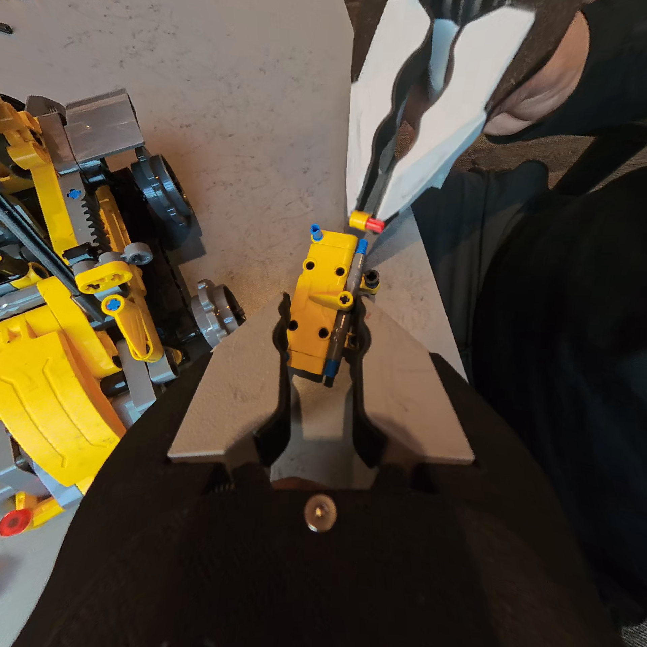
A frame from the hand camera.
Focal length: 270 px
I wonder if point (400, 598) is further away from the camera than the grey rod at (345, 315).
no
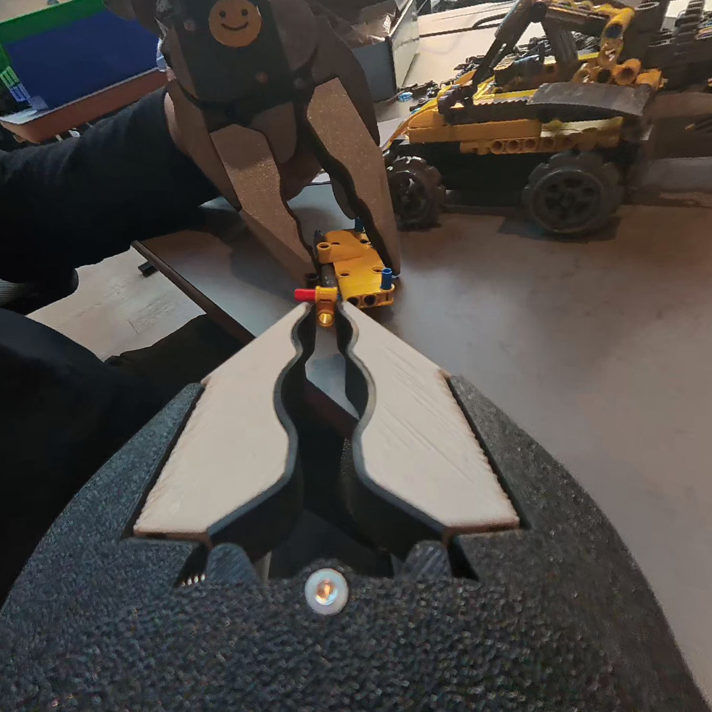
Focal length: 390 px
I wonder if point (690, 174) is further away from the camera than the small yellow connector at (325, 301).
yes
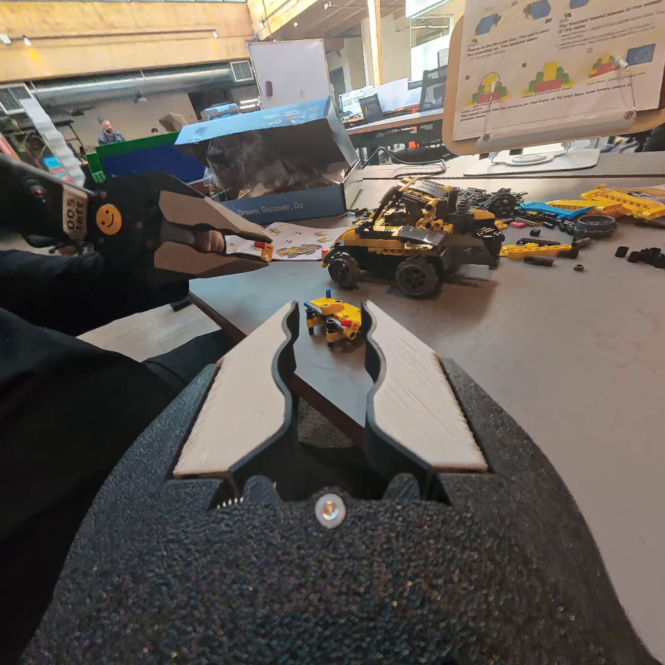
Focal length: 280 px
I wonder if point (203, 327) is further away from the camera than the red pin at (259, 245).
yes
